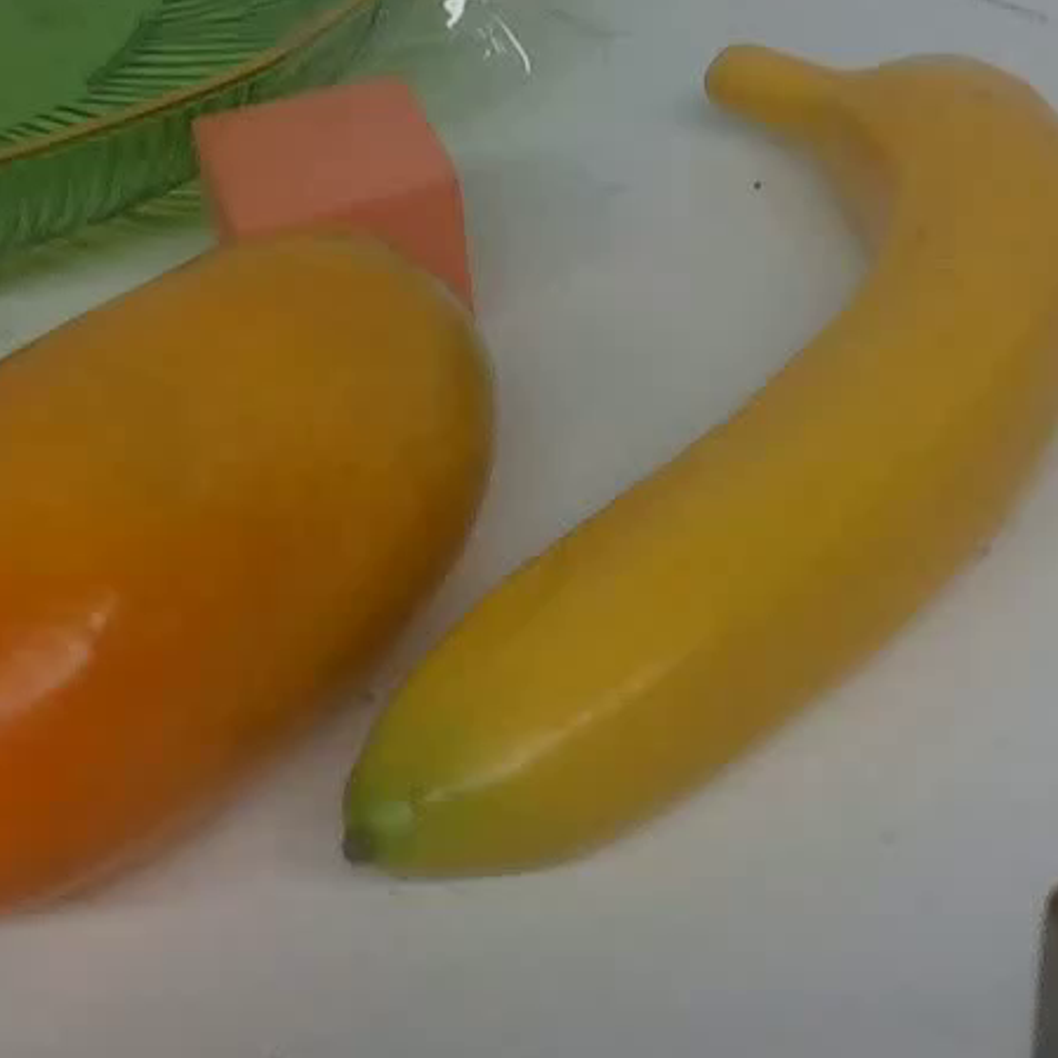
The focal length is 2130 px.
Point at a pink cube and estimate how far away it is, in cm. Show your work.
Position in the image: (323, 159)
Opposite edges: (218, 237), (457, 184)
Apparent span = sqrt((457 - 218)**2 + (237 - 184)**2) = 245 px
Physical span ~ 3.8 cm
Depth = focal length * physical span / apparent span = 2130 * 3.8 / 245 = 33.0 cm
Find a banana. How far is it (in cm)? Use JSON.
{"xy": [710, 602], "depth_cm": 26.7}
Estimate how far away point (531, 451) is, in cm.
33.1
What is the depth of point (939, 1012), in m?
0.251
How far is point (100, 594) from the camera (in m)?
0.242
